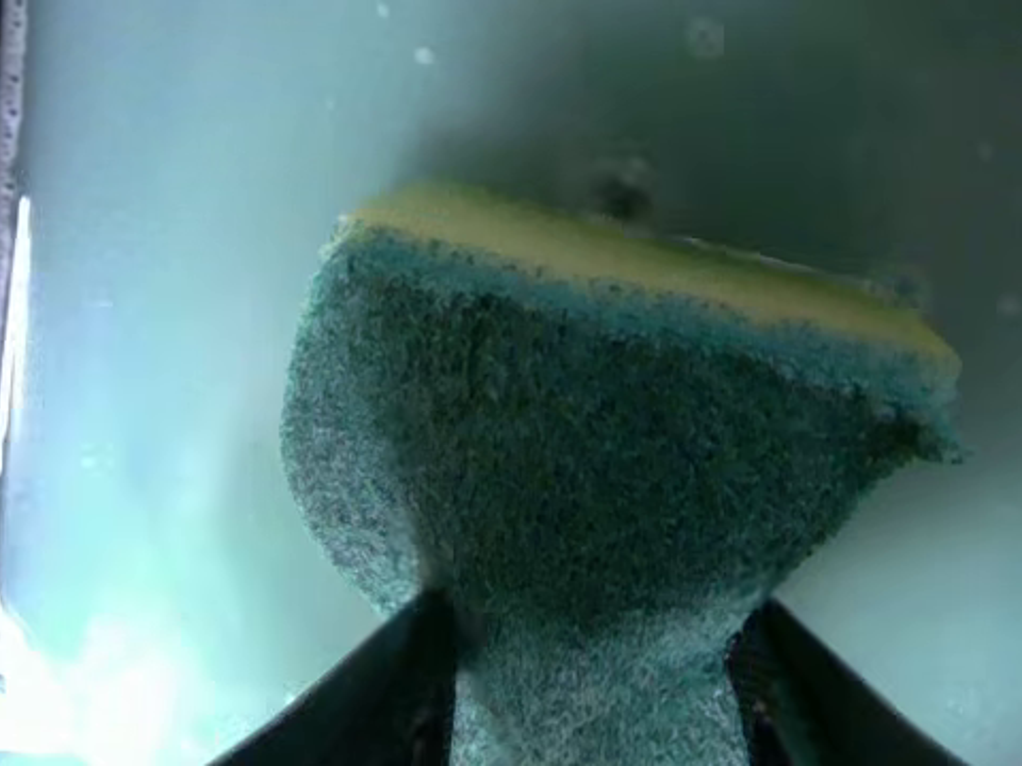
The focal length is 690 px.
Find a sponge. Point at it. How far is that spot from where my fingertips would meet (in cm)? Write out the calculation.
Where the fingertips would meet: at (587, 629), depth ≈ 9.5 cm
Sponge: at (601, 411), depth ≈ 6.7 cm
Forward = object depth − fingertip depth = 6.7 − 9.5 = -2.8 cm
Right of the fingertips ≈ 0.2 cm
Down from the fingertips ≈ -3.1 cm
Distance = √(forward² + right² + down²) = √((-2.8)² + 0.2² + (-3.1)²) = 4.2 cm
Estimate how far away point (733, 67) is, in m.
0.077
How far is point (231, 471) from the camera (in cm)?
10.5
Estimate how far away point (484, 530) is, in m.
0.076
